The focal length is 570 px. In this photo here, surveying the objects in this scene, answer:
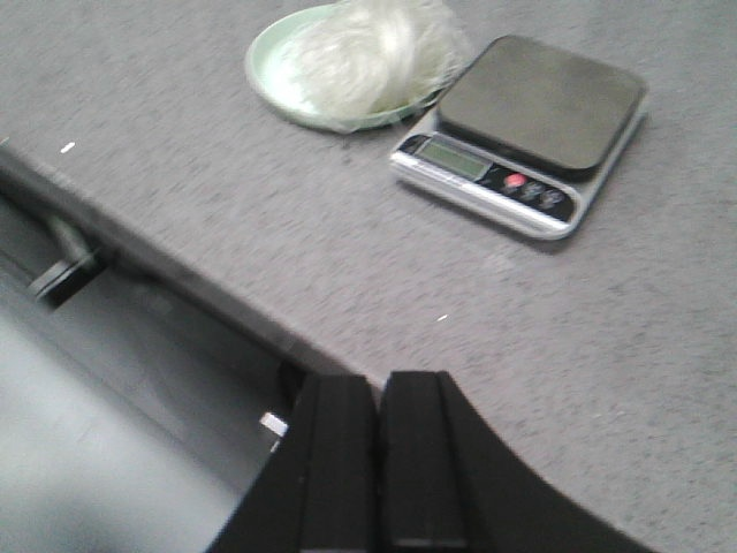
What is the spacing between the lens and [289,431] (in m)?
0.092

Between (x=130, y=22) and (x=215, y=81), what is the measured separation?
145 mm

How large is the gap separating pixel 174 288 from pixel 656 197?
38.1cm

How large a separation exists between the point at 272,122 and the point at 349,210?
125 millimetres

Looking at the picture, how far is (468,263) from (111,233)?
27.6 cm

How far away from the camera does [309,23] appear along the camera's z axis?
569 millimetres

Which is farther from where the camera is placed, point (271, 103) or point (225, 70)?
point (225, 70)

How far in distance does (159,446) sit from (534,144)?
42.39 inches

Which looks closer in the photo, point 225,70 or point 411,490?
point 411,490

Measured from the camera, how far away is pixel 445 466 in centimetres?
8.6

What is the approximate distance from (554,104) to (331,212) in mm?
199

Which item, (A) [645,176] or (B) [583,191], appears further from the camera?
(A) [645,176]

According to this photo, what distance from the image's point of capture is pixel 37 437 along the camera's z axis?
1222 millimetres

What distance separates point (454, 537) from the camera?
0.074m

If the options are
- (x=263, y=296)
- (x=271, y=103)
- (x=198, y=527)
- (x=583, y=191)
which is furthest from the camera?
(x=198, y=527)

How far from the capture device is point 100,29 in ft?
1.908

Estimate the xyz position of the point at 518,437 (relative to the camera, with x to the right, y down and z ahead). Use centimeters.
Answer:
(8.6, 9.8, 32.0)

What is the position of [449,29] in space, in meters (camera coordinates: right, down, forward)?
(0.072, -0.197, 0.482)

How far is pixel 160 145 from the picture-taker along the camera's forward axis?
0.472m

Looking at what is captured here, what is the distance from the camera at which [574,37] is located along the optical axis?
1.931 ft

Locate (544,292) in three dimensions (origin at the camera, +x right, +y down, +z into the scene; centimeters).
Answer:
(12.1, 1.9, 38.3)

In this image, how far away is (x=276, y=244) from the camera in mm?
406

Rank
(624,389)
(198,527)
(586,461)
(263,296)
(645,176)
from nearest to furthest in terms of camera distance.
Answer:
(586,461)
(624,389)
(263,296)
(645,176)
(198,527)
